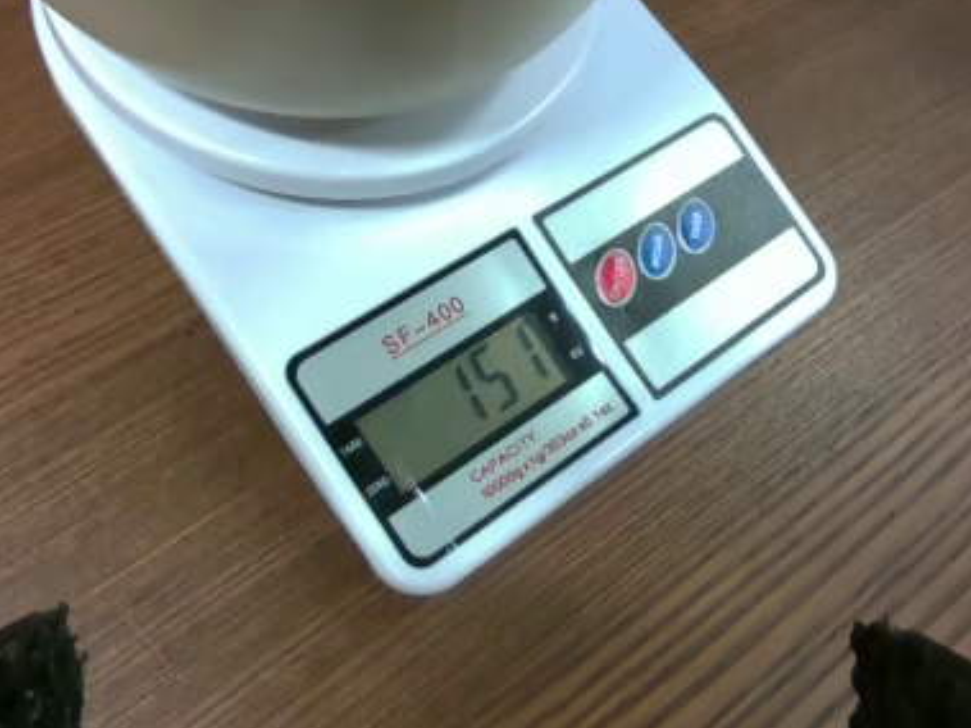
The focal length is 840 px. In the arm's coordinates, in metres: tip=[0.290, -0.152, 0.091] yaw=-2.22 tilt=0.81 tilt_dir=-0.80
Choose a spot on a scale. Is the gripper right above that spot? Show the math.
Scale: pixel (493, 270)
Going straight down, the gripper lands at: (410, 667)
Gap right in the image: about 0.014 m
Gap up in the image: about 0.092 m
Image right, in the arm's axes = (cos(yaw), sin(yaw)) = (cos(-2.22), sin(-2.22)) = (-0.605, -0.797)
Image up, in the arm's axes = (-sin(yaw), cos(yaw)) = (0.797, -0.605)
Move = gap right * image right + gap up * image up = 0.014 * (-0.605, -0.797) + 0.092 * (0.797, -0.605) = (0.065, -0.067) m
Goal = tip + move = (0.290, -0.152) + (0.065, -0.067) = (0.355, -0.219) m
Distance to move = sqrt(0.065^2 + (-0.067)^2) = 0.093 m
Lined up (within 0.02 m)? 0.093 >= 0.02, so no
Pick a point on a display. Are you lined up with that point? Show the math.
Display: pixel (498, 378)
Going straight down, the gripper lands at: (410, 667)
Gap right in the image: about 0.017 m
Gap up in the image: about 0.065 m
Image right, in the arm's axes = (cos(yaw), sin(yaw)) = (cos(-2.22), sin(-2.22)) = (-0.605, -0.797)
Image up, in the arm's axes = (-sin(yaw), cos(yaw)) = (0.797, -0.605)
Move = gap right * image right + gap up * image up = 0.017 * (-0.605, -0.797) + 0.065 * (0.797, -0.605) = (0.042, -0.053) m
Goal = tip + move = (0.290, -0.152) + (0.042, -0.053) = (0.332, -0.205) m
Distance to move = sqrt(0.042^2 + (-0.053)^2) = 0.068 m
Lined up (within 0.02 m)? 0.068 >= 0.02, so no
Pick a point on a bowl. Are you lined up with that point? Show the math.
Bowl: pixel (288, 39)
Going straight down, the gripper lands at: (410, 667)
Gap right in the image: about -0.032 m
Gap up in the image: about 0.096 m
Image right, in the arm's axes = (cos(yaw), sin(yaw)) = (cos(-2.22), sin(-2.22)) = (-0.605, -0.797)
Image up, in the arm's axes = (-sin(yaw), cos(yaw)) = (0.797, -0.605)
Move = gap right * image right + gap up * image up = -0.032 * (-0.605, -0.797) + 0.096 * (0.797, -0.605) = (0.096, -0.033) m
Goal = tip + move = (0.290, -0.152) + (0.096, -0.033) = (0.386, -0.185) m
Distance to move = sqrt(0.096^2 + (-0.033)^2) = 0.102 m
Lined up (within 0.02 m)? 0.102 >= 0.02, so no
